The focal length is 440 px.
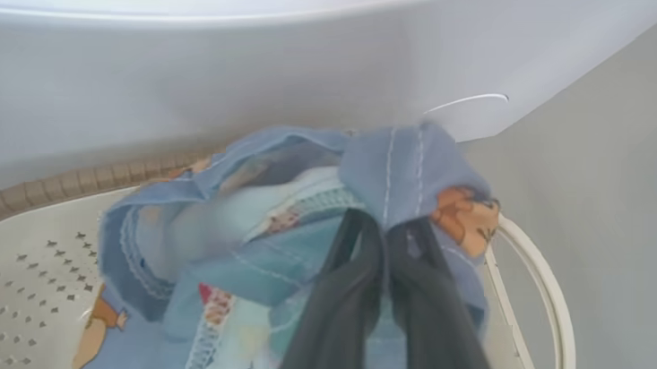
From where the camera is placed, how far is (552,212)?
1.462 ft

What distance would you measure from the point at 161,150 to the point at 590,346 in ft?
1.332

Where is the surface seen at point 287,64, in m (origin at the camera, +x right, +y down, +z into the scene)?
(-0.017, -0.049, 0.181)

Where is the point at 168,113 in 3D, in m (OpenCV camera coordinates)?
(-0.066, -0.030, 0.190)

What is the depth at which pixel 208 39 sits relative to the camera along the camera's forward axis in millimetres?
152

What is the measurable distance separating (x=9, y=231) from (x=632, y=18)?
0.336 metres

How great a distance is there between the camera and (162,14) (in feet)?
0.460

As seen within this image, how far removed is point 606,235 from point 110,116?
0.480 m

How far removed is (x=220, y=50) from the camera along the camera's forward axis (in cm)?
15.9

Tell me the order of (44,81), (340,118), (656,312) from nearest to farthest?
1. (44,81)
2. (340,118)
3. (656,312)

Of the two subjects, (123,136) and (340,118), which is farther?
(340,118)

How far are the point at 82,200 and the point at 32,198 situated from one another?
0.017 m

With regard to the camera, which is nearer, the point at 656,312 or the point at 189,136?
the point at 189,136

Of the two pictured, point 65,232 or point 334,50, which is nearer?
point 334,50

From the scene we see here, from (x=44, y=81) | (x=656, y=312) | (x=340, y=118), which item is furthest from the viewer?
(x=656, y=312)

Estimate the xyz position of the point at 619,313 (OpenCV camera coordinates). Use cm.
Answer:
(28.9, 13.2, 42.6)

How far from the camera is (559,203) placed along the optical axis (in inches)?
17.75

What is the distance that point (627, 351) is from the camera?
0.414 metres

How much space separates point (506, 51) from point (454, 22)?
6.5 centimetres

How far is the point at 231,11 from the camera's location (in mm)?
147

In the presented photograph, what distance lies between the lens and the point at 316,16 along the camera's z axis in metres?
0.156

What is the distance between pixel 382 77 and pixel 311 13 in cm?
6.8

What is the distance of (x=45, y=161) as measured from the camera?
7.87 inches
